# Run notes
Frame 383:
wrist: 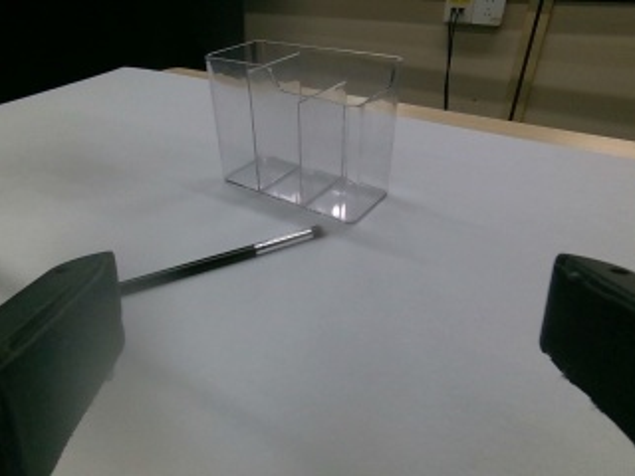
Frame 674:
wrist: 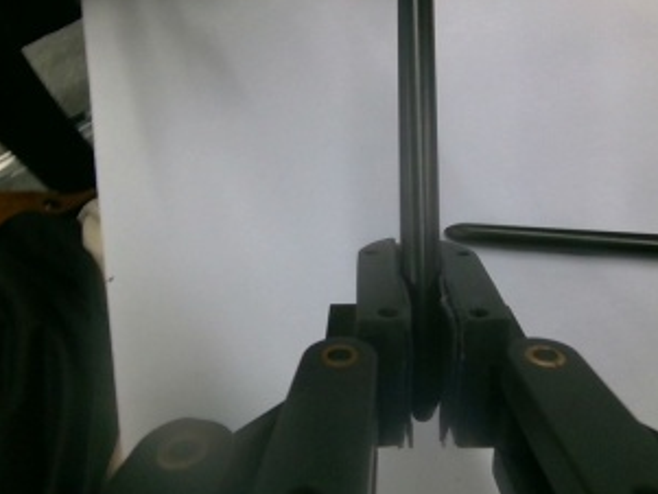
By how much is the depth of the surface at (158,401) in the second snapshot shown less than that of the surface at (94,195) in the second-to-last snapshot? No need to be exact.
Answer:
169 millimetres
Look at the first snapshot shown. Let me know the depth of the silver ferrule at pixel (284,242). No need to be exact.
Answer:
~281 millimetres
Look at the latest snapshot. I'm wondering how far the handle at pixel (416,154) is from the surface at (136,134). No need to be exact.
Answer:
~184 millimetres
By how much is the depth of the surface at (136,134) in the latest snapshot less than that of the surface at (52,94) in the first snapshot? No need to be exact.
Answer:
332 millimetres
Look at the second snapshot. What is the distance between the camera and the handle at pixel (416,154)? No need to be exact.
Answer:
~94 millimetres
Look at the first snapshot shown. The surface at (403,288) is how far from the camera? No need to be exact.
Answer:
~250 millimetres
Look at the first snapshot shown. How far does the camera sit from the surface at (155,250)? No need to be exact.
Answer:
~279 millimetres
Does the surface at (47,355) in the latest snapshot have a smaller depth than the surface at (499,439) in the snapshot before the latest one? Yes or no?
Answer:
no
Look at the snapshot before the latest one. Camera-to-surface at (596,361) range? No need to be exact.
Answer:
~80 millimetres
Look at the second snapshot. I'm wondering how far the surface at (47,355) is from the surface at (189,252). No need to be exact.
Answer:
~121 millimetres
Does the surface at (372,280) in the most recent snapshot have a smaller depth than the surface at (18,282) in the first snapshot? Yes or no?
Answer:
yes
